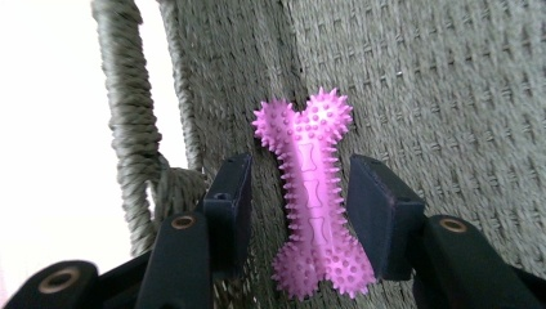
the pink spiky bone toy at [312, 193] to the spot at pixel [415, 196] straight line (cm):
8.6
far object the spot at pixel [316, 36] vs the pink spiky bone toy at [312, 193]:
spot at pixel [316, 36]
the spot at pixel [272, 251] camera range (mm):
183
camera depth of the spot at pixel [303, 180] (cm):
15.9
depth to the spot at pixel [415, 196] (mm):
72
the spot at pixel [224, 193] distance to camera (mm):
74
